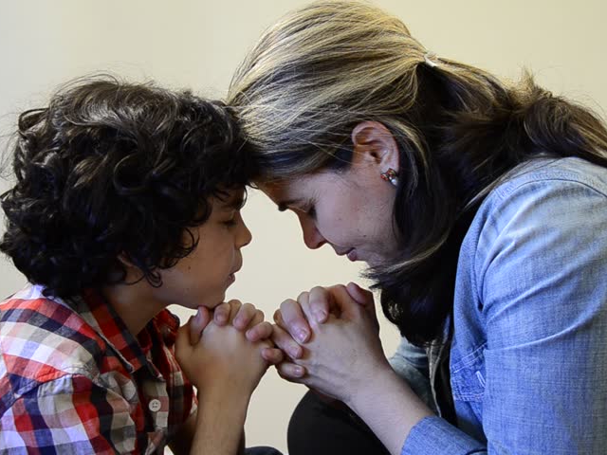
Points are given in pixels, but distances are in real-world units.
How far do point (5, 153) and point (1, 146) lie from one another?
0.50 metres

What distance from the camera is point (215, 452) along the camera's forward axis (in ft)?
3.07

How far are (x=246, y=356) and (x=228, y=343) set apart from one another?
0.03 meters

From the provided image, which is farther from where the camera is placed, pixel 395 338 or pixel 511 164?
pixel 395 338

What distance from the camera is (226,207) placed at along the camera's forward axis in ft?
3.18

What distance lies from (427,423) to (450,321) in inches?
6.6

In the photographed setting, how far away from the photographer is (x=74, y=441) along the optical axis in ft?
2.62

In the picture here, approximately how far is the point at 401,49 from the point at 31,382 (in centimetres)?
59

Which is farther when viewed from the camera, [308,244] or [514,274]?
[308,244]

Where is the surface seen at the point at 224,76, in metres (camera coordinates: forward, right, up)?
(1.69, -0.19, 0.36)

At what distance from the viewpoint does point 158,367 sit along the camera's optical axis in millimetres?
1081

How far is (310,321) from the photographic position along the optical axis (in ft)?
3.27

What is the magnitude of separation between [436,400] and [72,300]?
529mm

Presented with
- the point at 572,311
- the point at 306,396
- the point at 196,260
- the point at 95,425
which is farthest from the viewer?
the point at 306,396

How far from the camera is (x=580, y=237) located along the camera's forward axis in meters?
0.68

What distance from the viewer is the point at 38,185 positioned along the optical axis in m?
0.88

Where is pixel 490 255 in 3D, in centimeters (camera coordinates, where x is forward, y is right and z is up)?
(74, 20, -3)

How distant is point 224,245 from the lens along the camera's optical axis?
971 mm

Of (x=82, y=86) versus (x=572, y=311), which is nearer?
(x=572, y=311)

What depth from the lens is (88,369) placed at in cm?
82

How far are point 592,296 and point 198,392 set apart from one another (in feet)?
1.81

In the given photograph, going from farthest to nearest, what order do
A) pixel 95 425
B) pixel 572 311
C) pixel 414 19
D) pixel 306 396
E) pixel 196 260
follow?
pixel 414 19 → pixel 306 396 → pixel 196 260 → pixel 95 425 → pixel 572 311

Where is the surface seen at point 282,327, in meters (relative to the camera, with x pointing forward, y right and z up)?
(1.03, -0.03, -0.14)
